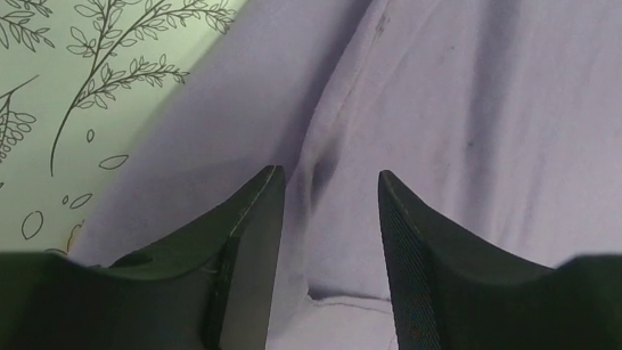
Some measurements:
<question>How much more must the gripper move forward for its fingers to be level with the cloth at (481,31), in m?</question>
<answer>0.074</answer>
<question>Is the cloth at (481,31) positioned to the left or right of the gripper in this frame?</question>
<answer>right</answer>
